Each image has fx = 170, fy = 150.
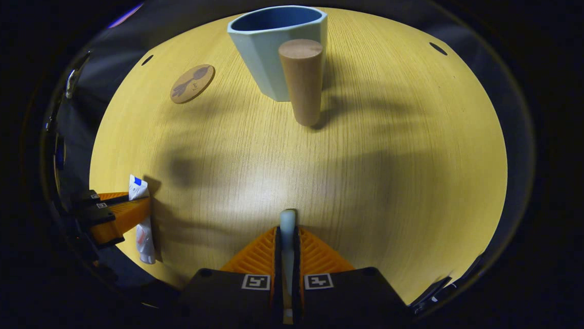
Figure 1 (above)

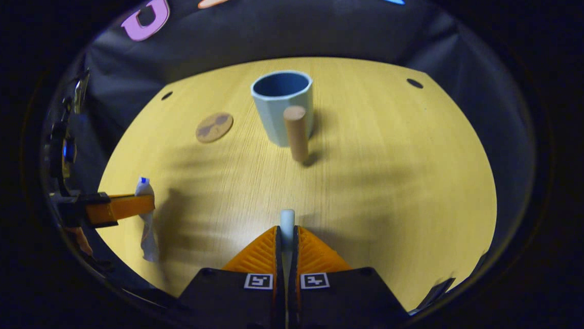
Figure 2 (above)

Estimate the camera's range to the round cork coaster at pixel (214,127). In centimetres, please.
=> 28.4 cm.
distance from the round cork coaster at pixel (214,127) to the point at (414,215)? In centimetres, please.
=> 36.7 cm.
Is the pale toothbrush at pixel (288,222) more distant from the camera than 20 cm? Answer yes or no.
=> No.
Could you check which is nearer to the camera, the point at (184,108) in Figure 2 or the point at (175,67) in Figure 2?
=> The point at (184,108) in Figure 2.
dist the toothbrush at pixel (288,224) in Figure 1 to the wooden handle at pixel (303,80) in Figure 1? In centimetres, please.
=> 12.1 cm.
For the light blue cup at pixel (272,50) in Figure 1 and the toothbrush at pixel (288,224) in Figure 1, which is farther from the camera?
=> The toothbrush.
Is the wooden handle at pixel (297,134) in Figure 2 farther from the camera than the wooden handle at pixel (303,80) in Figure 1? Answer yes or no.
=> Yes.
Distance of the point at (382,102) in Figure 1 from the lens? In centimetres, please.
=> 14.4 cm.
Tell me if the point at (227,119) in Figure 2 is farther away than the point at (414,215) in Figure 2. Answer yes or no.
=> Yes.
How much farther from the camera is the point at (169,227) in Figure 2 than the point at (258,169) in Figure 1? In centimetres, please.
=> 3.8 cm.
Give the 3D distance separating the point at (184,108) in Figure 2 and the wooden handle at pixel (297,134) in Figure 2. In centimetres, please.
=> 36.9 cm.
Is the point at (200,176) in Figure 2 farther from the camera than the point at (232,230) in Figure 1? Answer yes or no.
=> Yes.
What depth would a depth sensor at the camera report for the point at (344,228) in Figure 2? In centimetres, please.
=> 17.0 cm.
